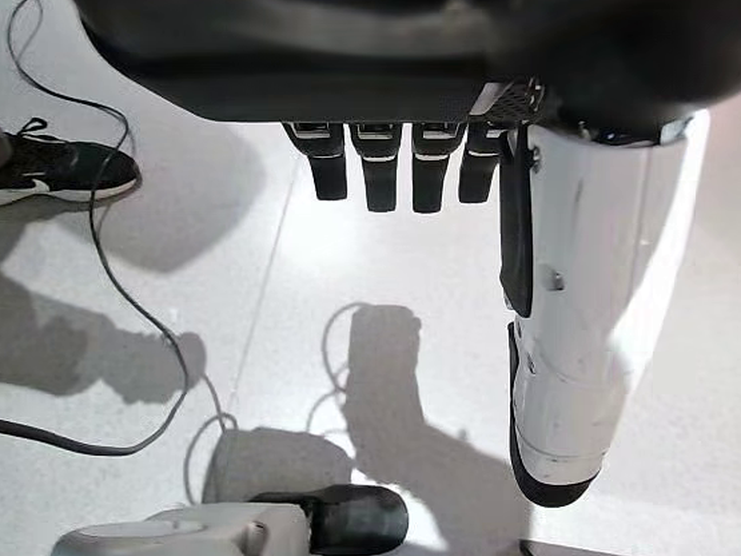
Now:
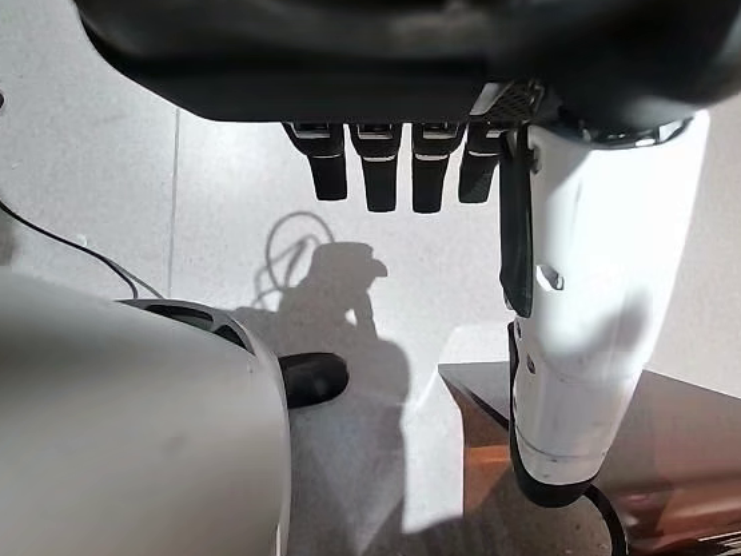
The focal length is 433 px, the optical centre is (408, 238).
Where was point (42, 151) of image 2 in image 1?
[160, 226]
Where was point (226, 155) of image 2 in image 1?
[321, 249]
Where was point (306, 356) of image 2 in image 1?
[360, 489]
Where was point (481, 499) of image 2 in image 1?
out of view
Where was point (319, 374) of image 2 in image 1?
[375, 517]
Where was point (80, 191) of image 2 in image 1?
[183, 267]
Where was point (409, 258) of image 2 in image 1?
[493, 387]
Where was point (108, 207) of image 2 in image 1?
[203, 286]
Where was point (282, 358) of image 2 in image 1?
[336, 484]
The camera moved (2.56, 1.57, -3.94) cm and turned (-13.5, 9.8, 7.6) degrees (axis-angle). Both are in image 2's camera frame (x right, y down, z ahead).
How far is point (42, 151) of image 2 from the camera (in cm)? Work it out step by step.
Same point in image 1: (160, 226)
Lens distortion: small
With the camera's turn undone = (160, 226) rotated by (13.5, -9.8, -7.6) degrees = (34, 157)
Shift in x = 34 - 42 = -8 px, too small to triangulate
Depth by eye: about 61.7 cm
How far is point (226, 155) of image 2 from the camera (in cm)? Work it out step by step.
Same point in image 1: (321, 249)
Lens distortion: small
With the camera's turn undone = (321, 249) rotated by (13.5, -9.8, -7.6) degrees = (233, 161)
Shift in x = 233 - 226 = 7 px, too small to triangulate
Depth by eye: about 65.9 cm
